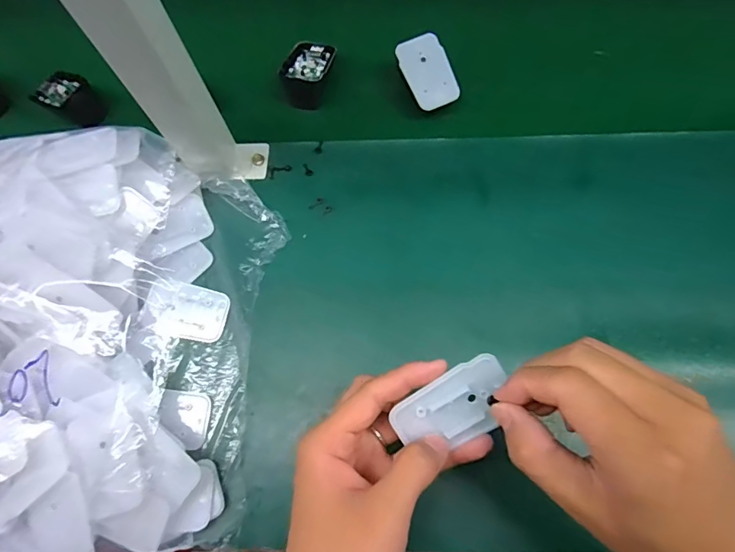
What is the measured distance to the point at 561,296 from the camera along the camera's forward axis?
0.380 metres

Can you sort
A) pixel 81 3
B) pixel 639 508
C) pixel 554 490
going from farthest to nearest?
pixel 81 3, pixel 554 490, pixel 639 508

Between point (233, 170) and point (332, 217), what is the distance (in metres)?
0.107

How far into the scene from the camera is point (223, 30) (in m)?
0.654

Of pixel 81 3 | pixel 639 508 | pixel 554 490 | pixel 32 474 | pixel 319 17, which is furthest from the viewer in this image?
pixel 319 17

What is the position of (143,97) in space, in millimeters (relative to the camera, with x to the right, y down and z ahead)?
(-163, -129, 328)

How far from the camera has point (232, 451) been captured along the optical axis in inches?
13.71

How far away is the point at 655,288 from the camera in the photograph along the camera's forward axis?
0.372 metres

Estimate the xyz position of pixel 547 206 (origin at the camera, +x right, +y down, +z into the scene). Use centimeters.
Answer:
(16.1, -6.2, 40.5)

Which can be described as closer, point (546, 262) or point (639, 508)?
point (639, 508)

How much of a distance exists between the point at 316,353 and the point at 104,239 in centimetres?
19.6

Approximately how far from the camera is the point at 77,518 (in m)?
0.306

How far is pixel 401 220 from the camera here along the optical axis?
0.401 meters

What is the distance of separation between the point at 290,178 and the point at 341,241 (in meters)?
0.083

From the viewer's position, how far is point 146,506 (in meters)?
0.315

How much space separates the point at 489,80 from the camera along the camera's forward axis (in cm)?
73.3

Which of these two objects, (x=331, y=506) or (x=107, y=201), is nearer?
(x=331, y=506)

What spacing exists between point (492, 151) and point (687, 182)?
6.64 inches

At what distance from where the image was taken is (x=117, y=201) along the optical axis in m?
0.373

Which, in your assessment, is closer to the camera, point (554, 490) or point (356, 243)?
point (554, 490)

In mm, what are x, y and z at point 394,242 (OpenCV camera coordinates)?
(24, -30, 397)

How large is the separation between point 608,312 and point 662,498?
0.220m

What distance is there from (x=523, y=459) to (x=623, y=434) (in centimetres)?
5.0
